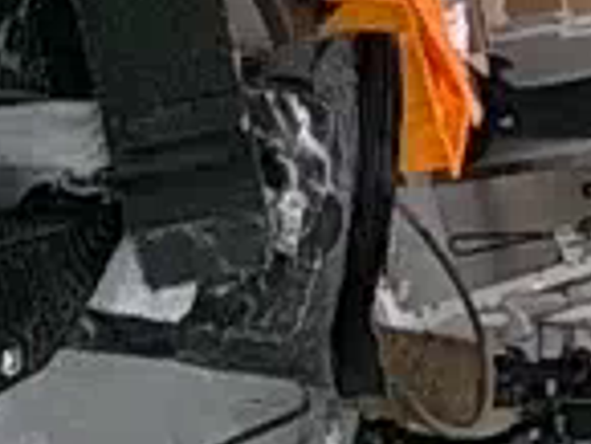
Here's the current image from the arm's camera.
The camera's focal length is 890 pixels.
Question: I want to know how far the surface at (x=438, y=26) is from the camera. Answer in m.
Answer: around 1.374 m

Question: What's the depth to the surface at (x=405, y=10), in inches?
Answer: around 50.6 in

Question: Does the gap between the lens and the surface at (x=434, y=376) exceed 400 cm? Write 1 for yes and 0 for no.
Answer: 0

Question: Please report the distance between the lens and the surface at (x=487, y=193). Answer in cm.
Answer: around 481.7 cm

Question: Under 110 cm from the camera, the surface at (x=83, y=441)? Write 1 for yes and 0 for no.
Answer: 0

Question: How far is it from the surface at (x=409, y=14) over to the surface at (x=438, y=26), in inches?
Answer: around 4.0 in

